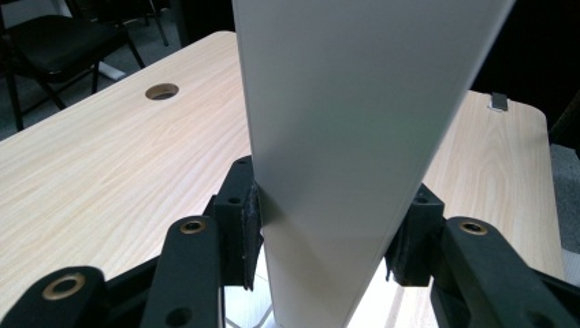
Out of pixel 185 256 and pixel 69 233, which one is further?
pixel 69 233

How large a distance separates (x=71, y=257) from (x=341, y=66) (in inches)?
11.86

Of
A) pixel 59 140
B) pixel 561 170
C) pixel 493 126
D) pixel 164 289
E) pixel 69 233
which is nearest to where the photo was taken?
pixel 164 289

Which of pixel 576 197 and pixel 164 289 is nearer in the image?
pixel 164 289

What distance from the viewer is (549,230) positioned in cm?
28.1

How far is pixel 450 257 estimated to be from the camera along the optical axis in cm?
6.7

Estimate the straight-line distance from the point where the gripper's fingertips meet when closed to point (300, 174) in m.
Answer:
0.041

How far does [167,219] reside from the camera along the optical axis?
0.942 ft

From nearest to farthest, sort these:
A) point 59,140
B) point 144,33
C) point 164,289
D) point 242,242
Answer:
1. point 164,289
2. point 242,242
3. point 59,140
4. point 144,33

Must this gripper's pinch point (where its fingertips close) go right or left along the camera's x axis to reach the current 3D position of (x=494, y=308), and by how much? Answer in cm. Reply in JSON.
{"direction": "right", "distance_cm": 2.4}

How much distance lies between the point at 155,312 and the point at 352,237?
51 millimetres

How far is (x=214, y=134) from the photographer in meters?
0.381

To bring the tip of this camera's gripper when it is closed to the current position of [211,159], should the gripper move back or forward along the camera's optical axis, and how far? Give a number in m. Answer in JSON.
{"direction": "forward", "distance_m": 0.235}

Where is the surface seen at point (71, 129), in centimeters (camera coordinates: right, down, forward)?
(-28.5, -4.6, 38.5)

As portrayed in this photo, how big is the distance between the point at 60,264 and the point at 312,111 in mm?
293

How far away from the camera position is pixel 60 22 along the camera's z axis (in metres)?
1.195

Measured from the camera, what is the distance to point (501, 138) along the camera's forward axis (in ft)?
1.246

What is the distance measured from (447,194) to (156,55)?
6.444 ft

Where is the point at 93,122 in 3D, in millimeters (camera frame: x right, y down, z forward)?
(-263, -57, 396)

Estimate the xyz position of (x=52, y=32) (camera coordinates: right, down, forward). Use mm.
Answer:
(-907, -507, 1127)

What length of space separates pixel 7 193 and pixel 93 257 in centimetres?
14.2

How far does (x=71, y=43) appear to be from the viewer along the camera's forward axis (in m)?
1.056

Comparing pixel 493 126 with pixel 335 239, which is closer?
pixel 335 239

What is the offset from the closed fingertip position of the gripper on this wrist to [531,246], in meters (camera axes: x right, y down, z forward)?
(0.210, 0.068, 0.155)

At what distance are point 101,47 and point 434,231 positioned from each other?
4.378ft

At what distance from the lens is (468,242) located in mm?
65

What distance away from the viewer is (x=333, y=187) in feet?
0.236
